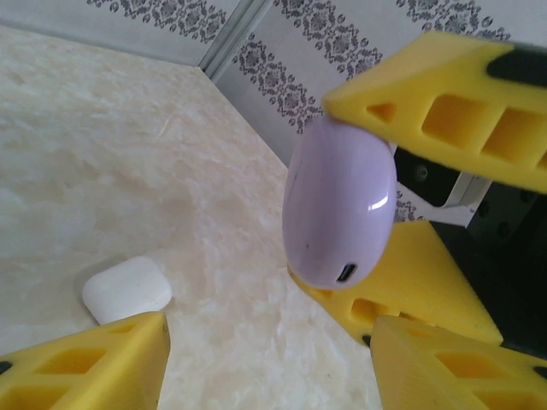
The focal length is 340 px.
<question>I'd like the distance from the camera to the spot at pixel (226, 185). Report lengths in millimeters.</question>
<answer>435</answer>
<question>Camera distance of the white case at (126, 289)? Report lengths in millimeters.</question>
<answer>229</answer>
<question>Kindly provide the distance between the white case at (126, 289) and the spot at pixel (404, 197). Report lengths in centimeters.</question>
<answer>50.9</answer>
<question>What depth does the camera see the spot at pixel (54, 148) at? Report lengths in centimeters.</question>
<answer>29.0</answer>
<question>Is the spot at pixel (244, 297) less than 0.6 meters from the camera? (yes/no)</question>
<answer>Yes</answer>
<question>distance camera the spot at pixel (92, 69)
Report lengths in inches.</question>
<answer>16.0</answer>
